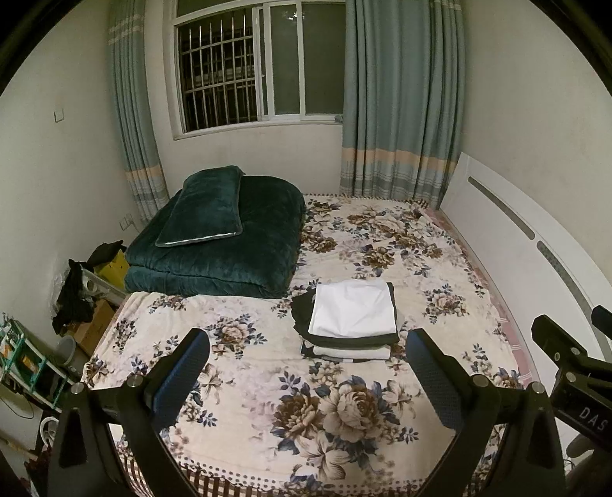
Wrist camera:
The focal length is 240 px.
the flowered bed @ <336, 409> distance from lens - 57.9 centimetres
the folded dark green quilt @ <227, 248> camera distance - 95.8 centimetres
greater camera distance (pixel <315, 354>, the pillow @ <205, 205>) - the pillow @ <205, 205>
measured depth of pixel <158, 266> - 94.9 centimetres
